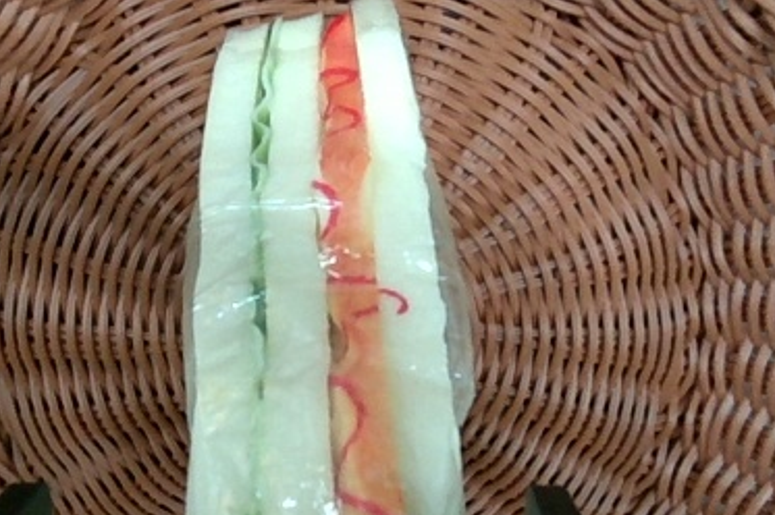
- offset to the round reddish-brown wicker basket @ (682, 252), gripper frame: 11 cm right / 4 cm up / 8 cm forward
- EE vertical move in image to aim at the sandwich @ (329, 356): up
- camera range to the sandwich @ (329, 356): 15 cm
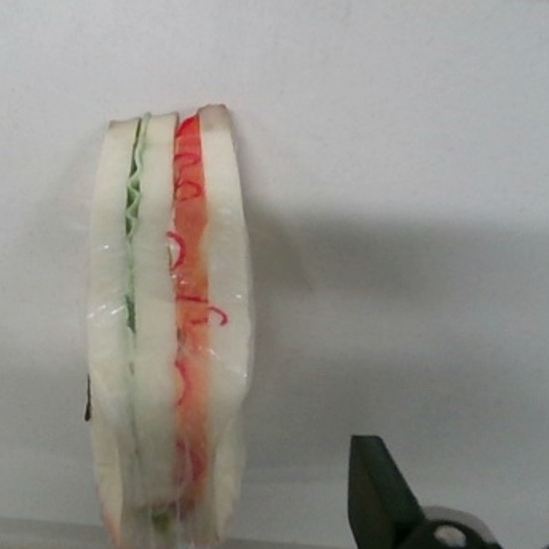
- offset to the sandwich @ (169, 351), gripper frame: 0 cm left / 2 cm up / 2 cm forward
